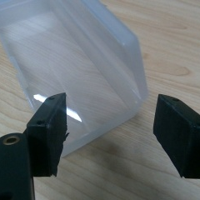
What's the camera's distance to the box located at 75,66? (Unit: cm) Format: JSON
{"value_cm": 17.3}

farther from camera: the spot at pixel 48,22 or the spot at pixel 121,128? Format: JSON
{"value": "spot at pixel 48,22"}

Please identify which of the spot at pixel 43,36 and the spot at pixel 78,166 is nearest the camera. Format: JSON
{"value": "spot at pixel 78,166"}

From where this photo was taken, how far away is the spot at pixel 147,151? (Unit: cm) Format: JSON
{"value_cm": 13.3}

